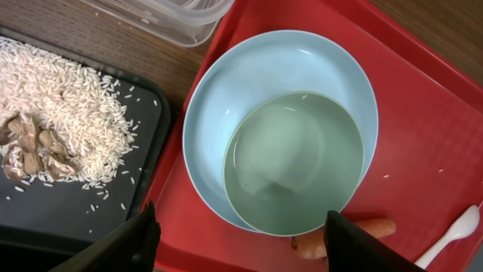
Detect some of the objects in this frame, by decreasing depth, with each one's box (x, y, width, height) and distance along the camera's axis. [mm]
1. white plastic spoon: [415, 206, 65, 63]; 305 mm
2. red tray: [146, 0, 337, 272]; 286 mm
3. green bowl: [223, 91, 141, 145]; 241 mm
4. orange carrot: [291, 218, 105, 41]; 232 mm
5. light blue bowl: [183, 30, 195, 201]; 219 mm
6. black tray: [0, 25, 171, 234]; 212 mm
7. clear plastic container: [81, 0, 154, 47]; 198 mm
8. dried brown pod: [43, 156, 19, 25]; 195 mm
9. dried brown pod: [50, 153, 28, 22]; 195 mm
10. dried brown pod: [23, 152, 19, 23]; 189 mm
11. white rice: [0, 36, 132, 145]; 186 mm
12. dried brown pod: [17, 114, 22, 39]; 177 mm

